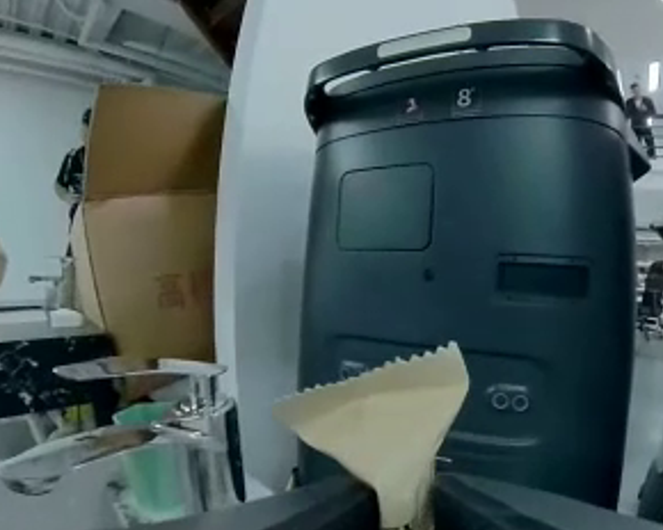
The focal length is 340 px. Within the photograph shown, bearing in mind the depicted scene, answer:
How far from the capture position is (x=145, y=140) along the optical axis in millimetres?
750

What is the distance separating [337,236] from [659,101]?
6.090 metres

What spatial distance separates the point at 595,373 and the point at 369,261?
0.357m

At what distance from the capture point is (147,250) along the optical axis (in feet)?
2.747

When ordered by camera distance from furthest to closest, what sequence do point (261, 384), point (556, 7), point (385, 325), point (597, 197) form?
point (556, 7) > point (261, 384) > point (385, 325) > point (597, 197)

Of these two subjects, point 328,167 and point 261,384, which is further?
point 261,384

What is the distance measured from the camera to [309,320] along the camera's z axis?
0.600 m

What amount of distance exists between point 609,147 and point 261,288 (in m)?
0.709

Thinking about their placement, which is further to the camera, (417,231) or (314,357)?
(314,357)

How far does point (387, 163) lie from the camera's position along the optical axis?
509 mm

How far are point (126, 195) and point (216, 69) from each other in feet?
9.123

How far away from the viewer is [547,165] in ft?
1.246

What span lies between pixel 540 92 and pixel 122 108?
2.477ft

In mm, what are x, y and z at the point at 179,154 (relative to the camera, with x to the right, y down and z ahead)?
(-373, -269, 835)

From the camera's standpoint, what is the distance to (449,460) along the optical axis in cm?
40.9

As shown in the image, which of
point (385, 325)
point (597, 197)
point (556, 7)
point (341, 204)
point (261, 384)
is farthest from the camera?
point (556, 7)

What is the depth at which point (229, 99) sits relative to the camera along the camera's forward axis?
79.3cm

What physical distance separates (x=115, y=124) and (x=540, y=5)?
5759 mm

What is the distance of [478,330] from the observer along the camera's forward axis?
41.1 cm

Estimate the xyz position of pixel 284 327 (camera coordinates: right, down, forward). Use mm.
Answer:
(-114, 149, 832)

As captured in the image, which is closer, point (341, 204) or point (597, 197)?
point (597, 197)

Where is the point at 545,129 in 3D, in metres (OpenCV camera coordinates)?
(0.269, -0.187, 0.382)

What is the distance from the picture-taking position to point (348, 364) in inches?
20.84
